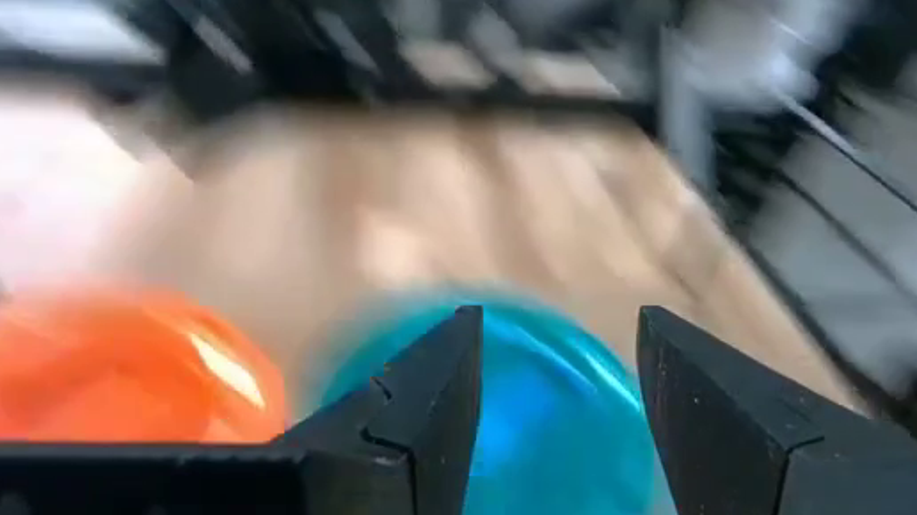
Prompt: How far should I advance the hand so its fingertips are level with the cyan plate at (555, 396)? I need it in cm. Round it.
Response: Ignoring sideways offset, the cyan plate at (555, 396) is ahead of the fingertips along the approach axis by 15 cm.

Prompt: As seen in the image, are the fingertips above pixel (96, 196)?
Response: No.

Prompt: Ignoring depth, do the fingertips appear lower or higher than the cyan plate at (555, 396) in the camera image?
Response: The fingertips are higher in the camera image.

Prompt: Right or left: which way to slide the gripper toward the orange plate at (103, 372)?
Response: In the photo, the orange plate at (103, 372) is found to the left of the gripper.

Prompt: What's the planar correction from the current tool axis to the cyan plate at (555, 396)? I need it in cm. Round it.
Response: To center the cyan plate at (555, 396) on the tool axis, the gripper moves 1 cm to the right and 12 cm down.

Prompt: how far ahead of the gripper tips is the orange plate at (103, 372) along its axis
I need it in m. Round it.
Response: In the pointing direction, the distance still to close between the jaws and the orange plate at (103, 372) is 0.13 m.

